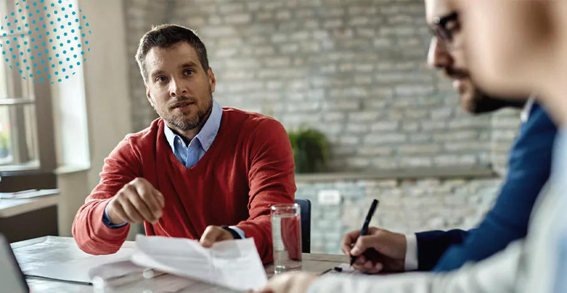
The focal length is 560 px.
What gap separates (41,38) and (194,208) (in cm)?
204

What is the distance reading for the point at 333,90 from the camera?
4.00 meters

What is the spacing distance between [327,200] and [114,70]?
167cm

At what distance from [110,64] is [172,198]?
2257 mm

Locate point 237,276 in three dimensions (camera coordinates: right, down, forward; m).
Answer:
(-0.09, 0.26, 1.13)

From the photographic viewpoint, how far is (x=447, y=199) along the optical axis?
3768mm

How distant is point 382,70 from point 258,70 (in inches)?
34.7

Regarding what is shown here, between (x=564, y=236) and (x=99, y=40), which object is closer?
(x=564, y=236)

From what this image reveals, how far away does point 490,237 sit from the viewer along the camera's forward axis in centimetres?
88

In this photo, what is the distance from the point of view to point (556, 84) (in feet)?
1.41

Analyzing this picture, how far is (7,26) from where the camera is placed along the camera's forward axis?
3088 mm

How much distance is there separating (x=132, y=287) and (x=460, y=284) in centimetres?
74

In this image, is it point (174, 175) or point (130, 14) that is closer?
point (174, 175)

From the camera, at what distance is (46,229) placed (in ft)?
10.3

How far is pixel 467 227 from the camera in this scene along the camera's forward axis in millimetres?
3748

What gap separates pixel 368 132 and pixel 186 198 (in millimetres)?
2461

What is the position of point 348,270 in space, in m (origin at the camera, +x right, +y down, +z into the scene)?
(0.14, 0.27, 1.24)

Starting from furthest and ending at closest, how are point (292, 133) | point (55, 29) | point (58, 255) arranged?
point (292, 133) → point (55, 29) → point (58, 255)

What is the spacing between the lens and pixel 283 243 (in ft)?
4.13

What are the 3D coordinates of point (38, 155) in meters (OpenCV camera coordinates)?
(-1.36, 0.05, 3.13)

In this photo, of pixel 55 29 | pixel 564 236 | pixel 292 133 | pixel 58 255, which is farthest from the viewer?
pixel 292 133

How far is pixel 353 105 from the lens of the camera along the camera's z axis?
13.1ft
